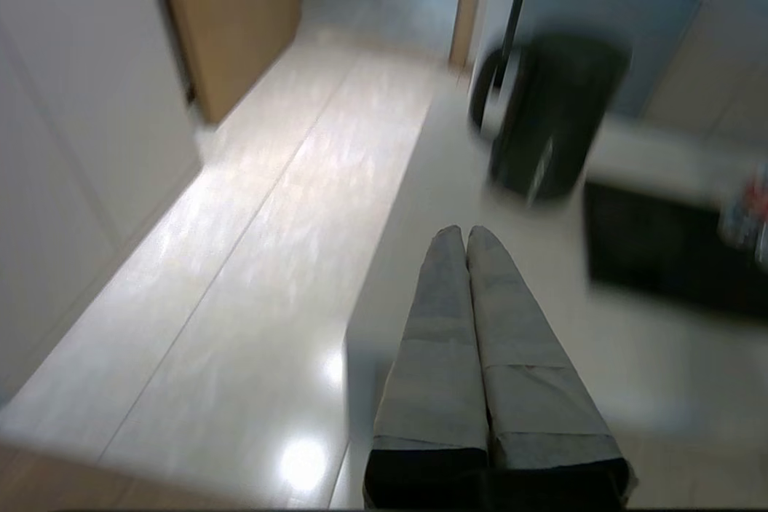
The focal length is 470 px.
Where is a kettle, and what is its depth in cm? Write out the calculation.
Location: (570, 66)
Endpoints: (510, 190), (579, 35)
Apparent size = sqrt((579 - 510)^2 + (190 - 35)^2) = 170 px
Physical size ≈ 21.5 cm
Distance = focal length * physical size / apparent size = 470 * 21.5 / 170 = 59.4 cm
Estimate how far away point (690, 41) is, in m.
1.69
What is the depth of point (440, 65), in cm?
279.2
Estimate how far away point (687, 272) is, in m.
0.66
